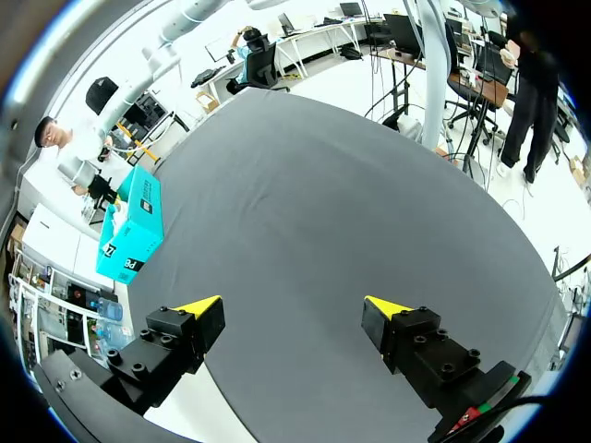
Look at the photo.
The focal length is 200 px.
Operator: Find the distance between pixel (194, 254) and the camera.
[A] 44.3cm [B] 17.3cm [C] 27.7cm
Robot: [A] 44.3cm
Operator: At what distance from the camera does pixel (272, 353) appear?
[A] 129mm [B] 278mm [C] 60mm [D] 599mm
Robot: [B] 278mm
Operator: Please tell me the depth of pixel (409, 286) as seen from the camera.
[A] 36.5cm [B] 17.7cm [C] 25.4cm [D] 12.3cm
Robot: [C] 25.4cm
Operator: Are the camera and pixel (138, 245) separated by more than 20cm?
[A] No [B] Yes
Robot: [B] Yes
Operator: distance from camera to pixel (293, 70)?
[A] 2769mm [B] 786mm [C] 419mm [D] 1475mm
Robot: [A] 2769mm
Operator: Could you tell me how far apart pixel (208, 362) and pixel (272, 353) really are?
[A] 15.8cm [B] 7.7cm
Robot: [A] 15.8cm
